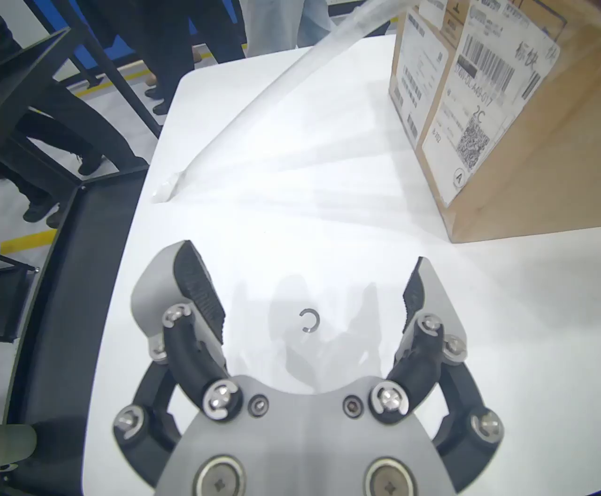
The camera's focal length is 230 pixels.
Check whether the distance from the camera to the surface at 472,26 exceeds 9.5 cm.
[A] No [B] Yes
[B] Yes
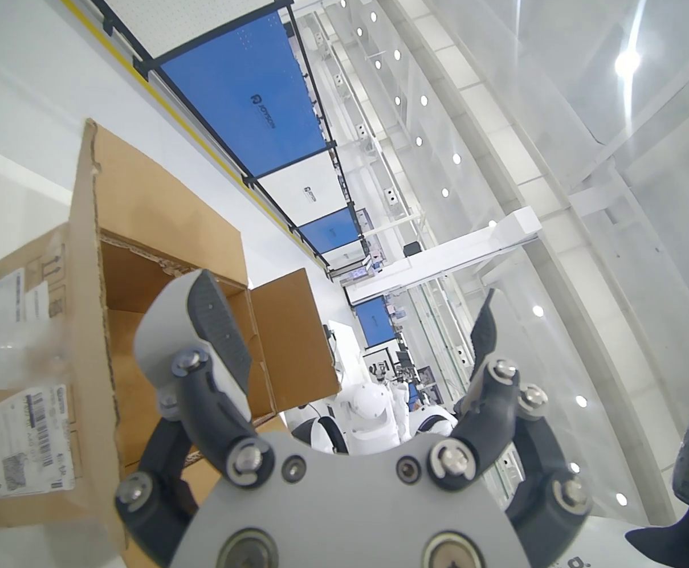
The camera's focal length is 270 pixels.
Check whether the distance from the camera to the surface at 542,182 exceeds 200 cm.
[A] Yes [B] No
[A] Yes
